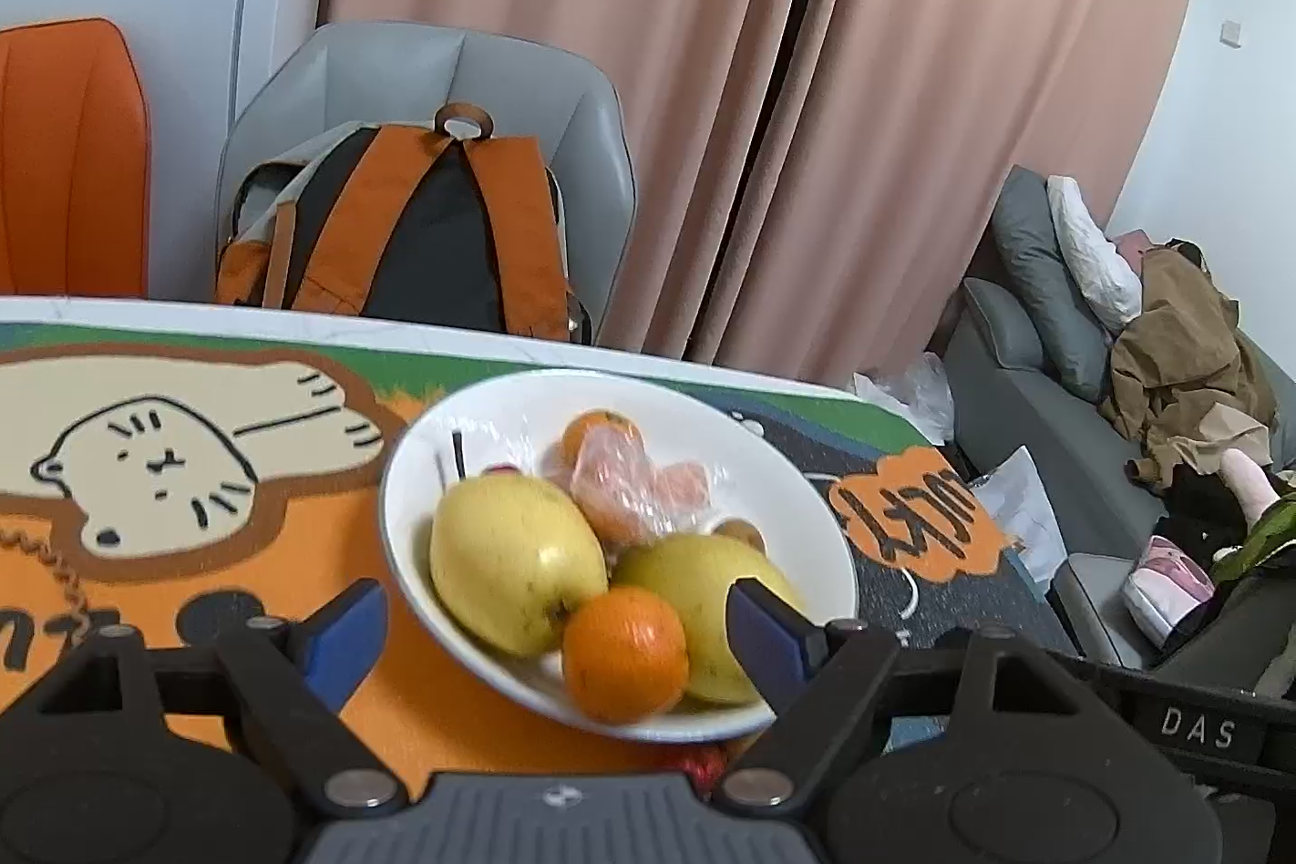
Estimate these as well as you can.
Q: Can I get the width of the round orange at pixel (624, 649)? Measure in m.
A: 0.038
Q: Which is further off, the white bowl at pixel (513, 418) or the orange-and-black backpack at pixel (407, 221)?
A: orange-and-black backpack
